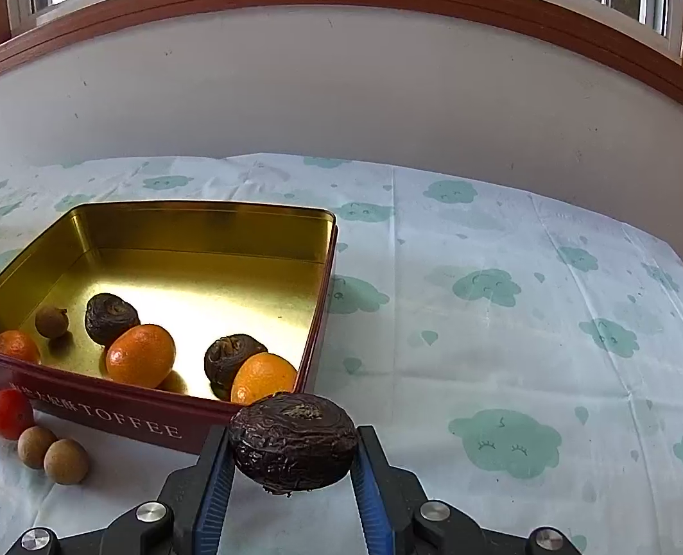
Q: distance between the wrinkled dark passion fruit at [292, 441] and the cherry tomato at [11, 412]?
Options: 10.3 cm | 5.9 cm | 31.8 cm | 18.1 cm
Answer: 18.1 cm
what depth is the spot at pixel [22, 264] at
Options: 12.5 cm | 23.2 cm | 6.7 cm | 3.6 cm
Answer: 23.2 cm
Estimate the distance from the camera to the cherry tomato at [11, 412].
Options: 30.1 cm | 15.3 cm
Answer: 15.3 cm
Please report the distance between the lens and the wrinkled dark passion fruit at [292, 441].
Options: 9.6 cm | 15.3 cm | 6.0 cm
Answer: 9.6 cm
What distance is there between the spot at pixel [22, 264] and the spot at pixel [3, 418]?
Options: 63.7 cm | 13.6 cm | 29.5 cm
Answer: 13.6 cm
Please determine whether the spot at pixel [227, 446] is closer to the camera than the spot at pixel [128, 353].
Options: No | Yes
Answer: Yes
